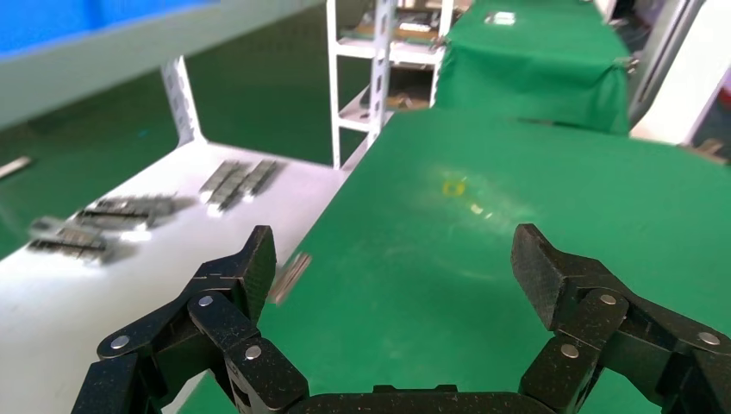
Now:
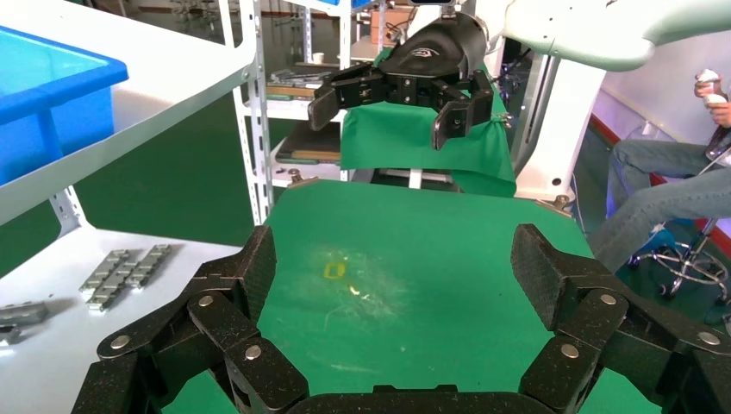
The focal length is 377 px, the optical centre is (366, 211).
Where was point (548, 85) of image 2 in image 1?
[683, 31]
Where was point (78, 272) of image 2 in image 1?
[196, 177]
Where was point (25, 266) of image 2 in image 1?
[152, 169]
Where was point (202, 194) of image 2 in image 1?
[284, 138]
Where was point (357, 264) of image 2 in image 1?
[477, 184]
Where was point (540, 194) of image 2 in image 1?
hidden
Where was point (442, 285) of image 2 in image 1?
[573, 214]
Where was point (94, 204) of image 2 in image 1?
hidden
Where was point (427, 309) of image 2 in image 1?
[557, 234]
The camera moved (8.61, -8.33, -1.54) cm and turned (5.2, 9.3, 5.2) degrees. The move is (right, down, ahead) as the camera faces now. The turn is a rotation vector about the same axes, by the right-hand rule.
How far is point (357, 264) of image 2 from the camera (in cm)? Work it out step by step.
Match in image 1: (477, 184)
Lens distortion: small
Corrected for the turn = (477, 184) rotated by (-5.2, -9.3, -5.2) degrees = (412, 212)
Disparity in x = 412 − 357 = 55 px
Pixels from centre = 412 − 366 = 46 px
Depth = (focal length × move right − pixels from centre × move ahead) / disparity = (377 × 8.61 − 46 × (-1.54)) / 55 = (3245.97 − (-70.84)) / 55 = 3316.81 / 55 = 60.3 cm
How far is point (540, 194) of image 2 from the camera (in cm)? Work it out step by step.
Match in image 1: hidden, so can't triangulate
Estimated depth ≈ 204.4 cm
